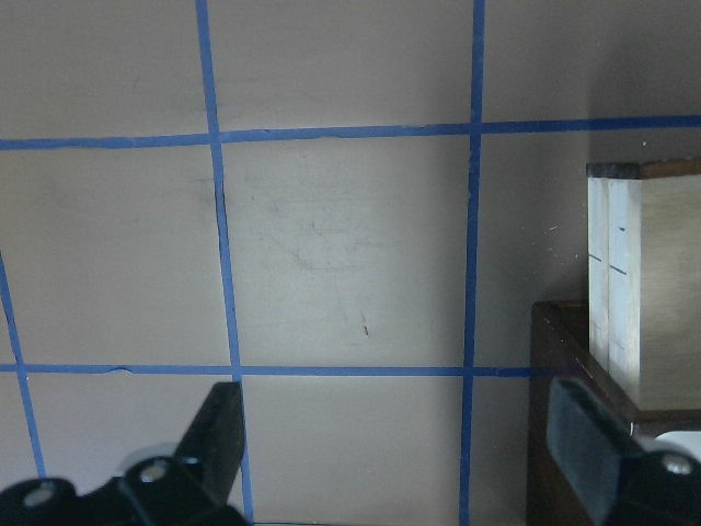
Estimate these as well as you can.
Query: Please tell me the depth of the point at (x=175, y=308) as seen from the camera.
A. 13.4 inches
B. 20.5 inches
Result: B
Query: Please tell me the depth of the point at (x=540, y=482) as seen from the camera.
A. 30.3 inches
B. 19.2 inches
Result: B
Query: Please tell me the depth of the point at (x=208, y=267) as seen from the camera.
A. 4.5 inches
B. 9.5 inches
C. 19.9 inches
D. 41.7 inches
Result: C
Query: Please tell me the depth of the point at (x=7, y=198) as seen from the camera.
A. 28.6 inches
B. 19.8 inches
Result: B
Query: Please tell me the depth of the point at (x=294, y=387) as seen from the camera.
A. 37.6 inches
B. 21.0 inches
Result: B
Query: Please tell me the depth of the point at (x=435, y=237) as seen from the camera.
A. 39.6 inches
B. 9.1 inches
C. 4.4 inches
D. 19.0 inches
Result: D
